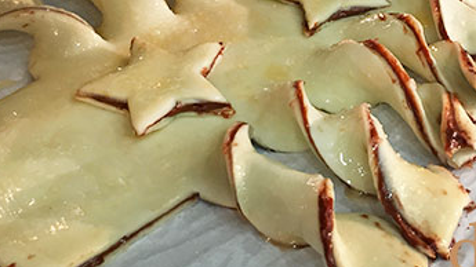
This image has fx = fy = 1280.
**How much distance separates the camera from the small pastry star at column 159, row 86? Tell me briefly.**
I'd say 18.4 inches.

